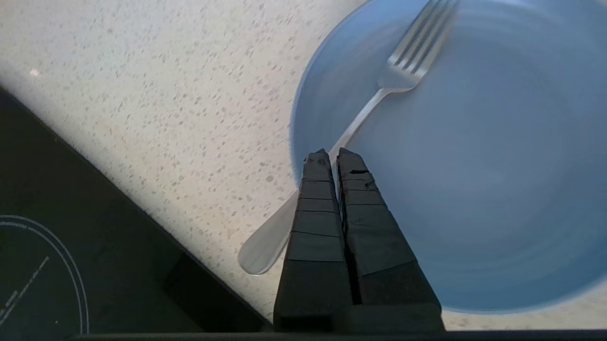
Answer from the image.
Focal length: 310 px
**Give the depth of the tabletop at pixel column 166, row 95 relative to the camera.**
23.8 cm

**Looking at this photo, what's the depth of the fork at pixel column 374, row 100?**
18.5 cm

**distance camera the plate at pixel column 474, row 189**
18.0 cm

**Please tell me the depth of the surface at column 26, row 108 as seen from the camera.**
26.1 cm

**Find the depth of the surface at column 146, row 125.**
23.9 cm

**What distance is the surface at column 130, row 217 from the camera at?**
23.0 cm

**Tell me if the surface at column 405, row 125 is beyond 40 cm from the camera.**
no

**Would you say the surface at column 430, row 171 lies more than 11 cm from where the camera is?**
yes

